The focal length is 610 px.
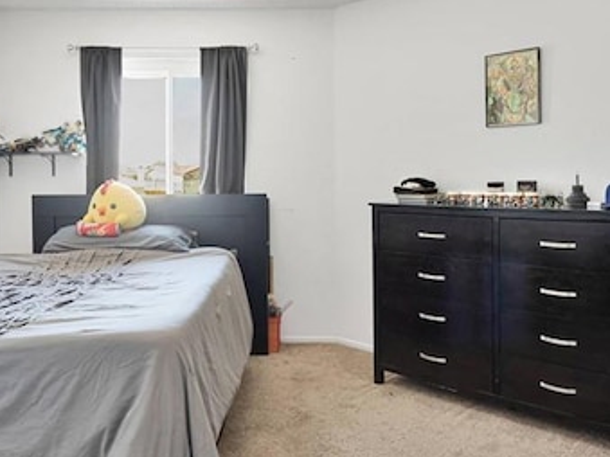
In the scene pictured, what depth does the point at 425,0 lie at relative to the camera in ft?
12.0

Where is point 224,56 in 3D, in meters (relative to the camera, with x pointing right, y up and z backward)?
(-0.55, 1.18, -4.17)

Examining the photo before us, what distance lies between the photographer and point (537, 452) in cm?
255

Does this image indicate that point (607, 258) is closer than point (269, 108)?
Yes

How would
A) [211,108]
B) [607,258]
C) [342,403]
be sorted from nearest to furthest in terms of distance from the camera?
1. [607,258]
2. [342,403]
3. [211,108]

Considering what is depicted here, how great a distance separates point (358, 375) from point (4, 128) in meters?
2.95

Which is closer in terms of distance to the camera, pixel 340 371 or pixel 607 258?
pixel 607 258

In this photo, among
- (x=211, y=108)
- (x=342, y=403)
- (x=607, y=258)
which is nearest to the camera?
(x=607, y=258)

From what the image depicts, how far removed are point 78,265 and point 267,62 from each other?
192cm

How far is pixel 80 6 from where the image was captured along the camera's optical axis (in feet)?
13.7

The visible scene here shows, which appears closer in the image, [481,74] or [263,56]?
[481,74]

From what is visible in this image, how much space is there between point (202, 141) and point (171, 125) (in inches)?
10.8

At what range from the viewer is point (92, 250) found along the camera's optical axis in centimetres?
345

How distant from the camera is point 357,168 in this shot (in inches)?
162

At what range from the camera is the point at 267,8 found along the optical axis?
4.18 m

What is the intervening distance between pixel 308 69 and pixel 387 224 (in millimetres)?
1438

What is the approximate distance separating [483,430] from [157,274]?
1.68 m

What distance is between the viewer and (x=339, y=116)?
13.8 ft

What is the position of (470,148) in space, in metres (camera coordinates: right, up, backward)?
(0.97, 0.47, -3.51)

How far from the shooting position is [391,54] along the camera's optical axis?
387cm

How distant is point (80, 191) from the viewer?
14.2ft

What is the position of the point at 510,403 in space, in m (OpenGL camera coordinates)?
(1.02, -0.87, -2.99)

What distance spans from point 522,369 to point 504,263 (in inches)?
19.8
